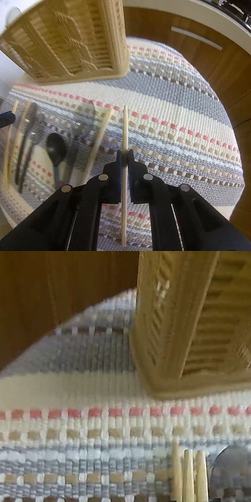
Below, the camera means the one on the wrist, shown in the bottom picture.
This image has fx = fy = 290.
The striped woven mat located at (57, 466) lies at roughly 158 mm from the camera.
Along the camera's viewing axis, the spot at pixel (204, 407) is 179 mm out.
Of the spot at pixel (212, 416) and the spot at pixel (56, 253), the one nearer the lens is the spot at pixel (212, 416).
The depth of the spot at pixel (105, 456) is 161 mm.
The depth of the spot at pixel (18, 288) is 347 mm.
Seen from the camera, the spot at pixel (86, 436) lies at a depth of 169 mm.
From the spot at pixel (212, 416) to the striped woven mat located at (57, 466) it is 102 mm.
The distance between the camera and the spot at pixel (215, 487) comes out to 146 mm.
